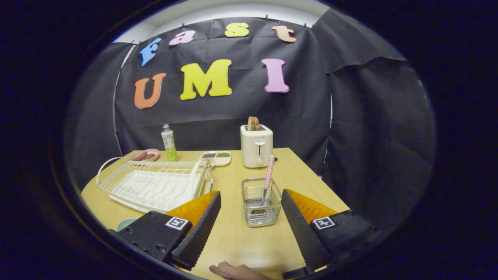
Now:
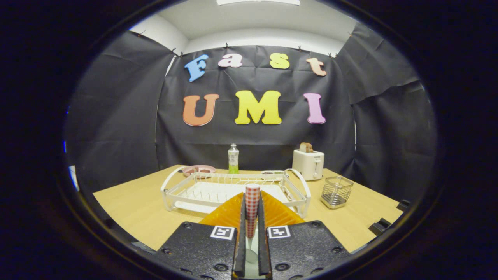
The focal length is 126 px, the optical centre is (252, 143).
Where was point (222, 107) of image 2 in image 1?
[168, 84]
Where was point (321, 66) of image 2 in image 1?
[291, 33]
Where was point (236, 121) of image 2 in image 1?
[181, 97]
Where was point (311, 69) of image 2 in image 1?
[276, 36]
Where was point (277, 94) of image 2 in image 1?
[228, 62]
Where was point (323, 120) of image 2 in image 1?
[285, 89]
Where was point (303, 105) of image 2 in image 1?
[260, 72]
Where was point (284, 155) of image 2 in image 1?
[236, 131]
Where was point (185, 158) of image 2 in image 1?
[140, 142]
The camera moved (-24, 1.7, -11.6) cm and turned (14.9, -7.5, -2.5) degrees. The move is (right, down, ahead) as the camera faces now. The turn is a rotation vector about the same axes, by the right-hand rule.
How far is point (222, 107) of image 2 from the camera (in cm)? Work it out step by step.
In image 1: (168, 84)
Lens distortion: too large to triangulate
Depth ≈ 89.6 cm
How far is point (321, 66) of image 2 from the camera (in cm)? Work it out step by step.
In image 1: (291, 33)
Lens distortion: too large to triangulate
Depth ≈ 87.4 cm
